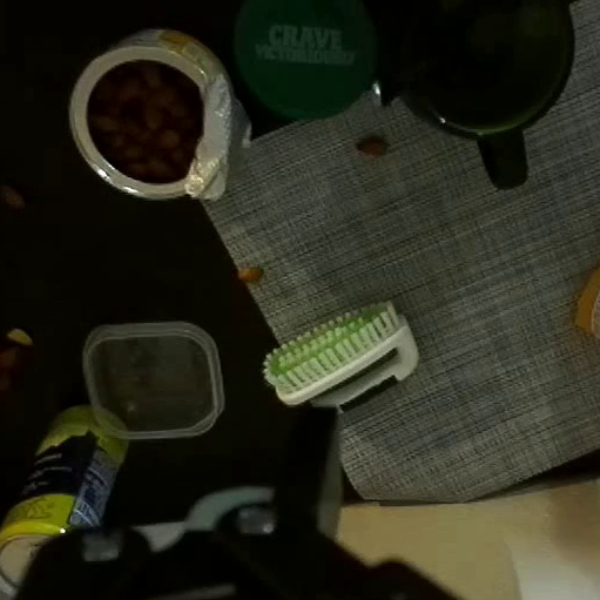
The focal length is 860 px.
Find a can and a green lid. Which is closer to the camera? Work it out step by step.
Can: at (79, 454), depth ≈ 57.4 cm
Green lid: at (303, 29), depth ≈ 51.4 cm
Compare the depths: 51.4 < 57.4
Answer: green lid
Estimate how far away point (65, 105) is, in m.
0.53
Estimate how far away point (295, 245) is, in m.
0.58
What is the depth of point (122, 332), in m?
0.58
